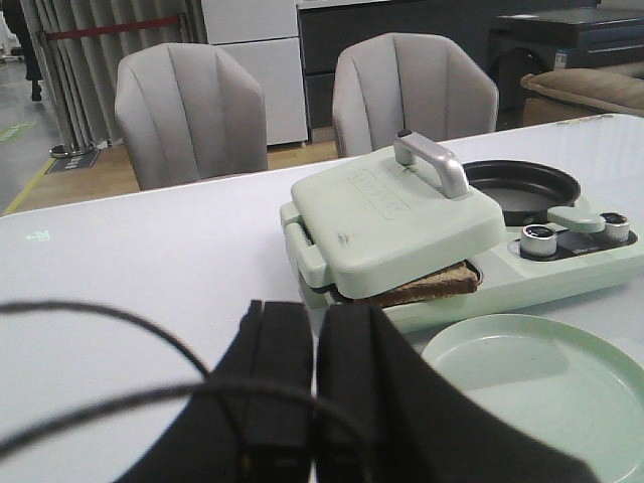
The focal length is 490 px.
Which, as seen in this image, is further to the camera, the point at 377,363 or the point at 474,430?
the point at 377,363

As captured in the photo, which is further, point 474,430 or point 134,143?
point 134,143

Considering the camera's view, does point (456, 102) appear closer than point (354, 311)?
No

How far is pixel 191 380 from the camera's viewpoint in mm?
447

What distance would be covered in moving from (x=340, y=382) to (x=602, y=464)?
1.150 feet

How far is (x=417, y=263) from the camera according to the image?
0.430 m

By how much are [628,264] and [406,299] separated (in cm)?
23.3

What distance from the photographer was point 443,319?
1.512 ft

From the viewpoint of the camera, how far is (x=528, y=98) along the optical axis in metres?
1.908

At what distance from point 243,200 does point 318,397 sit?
29.89 inches

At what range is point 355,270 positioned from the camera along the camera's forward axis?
42.6 centimetres

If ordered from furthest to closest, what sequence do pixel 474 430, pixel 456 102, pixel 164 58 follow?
pixel 164 58
pixel 456 102
pixel 474 430

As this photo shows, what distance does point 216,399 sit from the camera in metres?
0.078

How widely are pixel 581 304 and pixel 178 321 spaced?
16.82 inches

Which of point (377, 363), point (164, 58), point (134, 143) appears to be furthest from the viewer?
point (164, 58)

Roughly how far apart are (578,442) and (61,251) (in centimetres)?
67.7

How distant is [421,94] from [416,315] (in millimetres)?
1136

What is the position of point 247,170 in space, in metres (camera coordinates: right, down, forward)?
(-0.280, -0.179, 1.821)

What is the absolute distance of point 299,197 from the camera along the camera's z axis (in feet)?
1.926

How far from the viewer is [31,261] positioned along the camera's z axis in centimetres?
69.9

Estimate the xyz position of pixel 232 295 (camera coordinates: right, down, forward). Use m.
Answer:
(-0.106, 0.090, 0.584)

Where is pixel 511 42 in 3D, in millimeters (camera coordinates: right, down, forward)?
(862, -805, 2271)

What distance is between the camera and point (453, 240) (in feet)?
1.417
